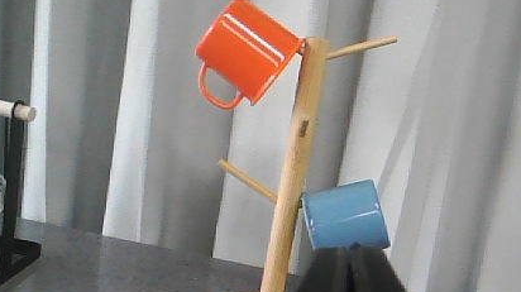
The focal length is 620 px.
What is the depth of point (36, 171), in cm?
74.9
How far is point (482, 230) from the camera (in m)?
0.727
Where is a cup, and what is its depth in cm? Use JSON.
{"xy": [247, 46], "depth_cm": 51.9}
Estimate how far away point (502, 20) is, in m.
0.678
